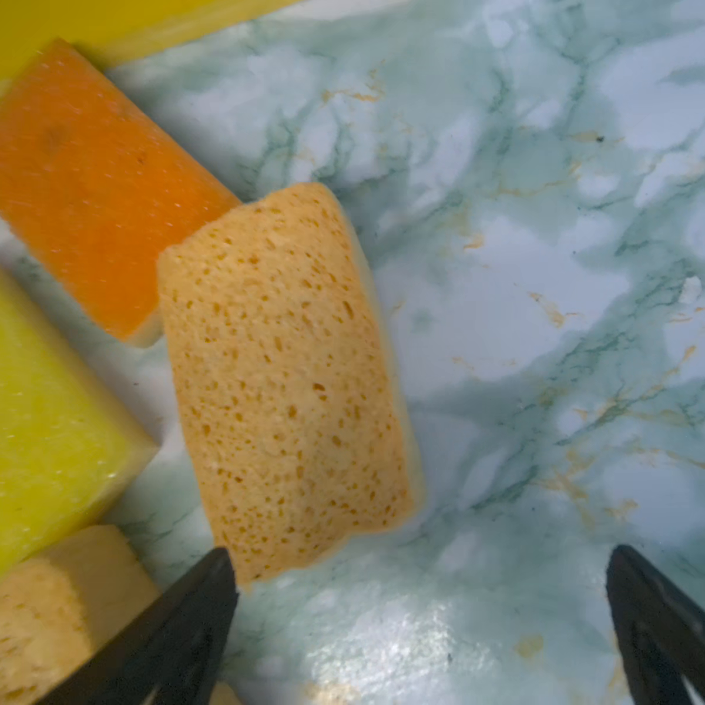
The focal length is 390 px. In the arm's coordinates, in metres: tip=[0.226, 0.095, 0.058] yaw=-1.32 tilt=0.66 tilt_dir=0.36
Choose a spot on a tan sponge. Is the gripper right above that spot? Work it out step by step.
Tan sponge: at (281, 377)
Spot straight below the gripper: (419, 521)
Offset right in the image ≈ -0.042 m
Offset up in the image ≈ 0.046 m
Image right, in the arm's axes = (cos(yaw), sin(yaw)) = (cos(-1.32), sin(-1.32)) = (0.248, -0.969)
Image up, in the arm's axes = (-sin(yaw), cos(yaw)) = (0.969, 0.248)
Move = offset right × image right + offset up × image up = -0.042 × (0.248, -0.969) + 0.046 × (0.969, 0.248) = (0.034, 0.052) m
New position = tip + move = (0.226, 0.095) + (0.034, 0.052) = (0.260, 0.147) m
Distance to move = √(0.034² + 0.052²) = 0.062 m
Lined up (within 0.02 m)? 0.062 ≥ 0.02, so no
